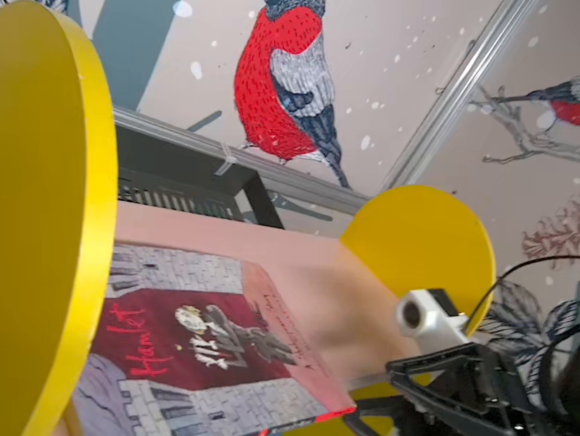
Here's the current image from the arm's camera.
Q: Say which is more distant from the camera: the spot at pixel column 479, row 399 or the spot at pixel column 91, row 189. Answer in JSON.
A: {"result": "spot at pixel column 479, row 399"}
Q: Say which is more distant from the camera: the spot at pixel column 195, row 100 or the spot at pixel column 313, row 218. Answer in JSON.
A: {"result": "spot at pixel column 313, row 218"}
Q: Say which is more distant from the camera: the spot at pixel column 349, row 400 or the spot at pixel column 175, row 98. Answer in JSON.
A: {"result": "spot at pixel column 175, row 98"}
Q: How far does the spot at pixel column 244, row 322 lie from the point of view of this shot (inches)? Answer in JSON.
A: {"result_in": 13.1}
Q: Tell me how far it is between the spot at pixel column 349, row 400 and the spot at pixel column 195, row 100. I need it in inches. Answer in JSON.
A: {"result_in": 16.8}
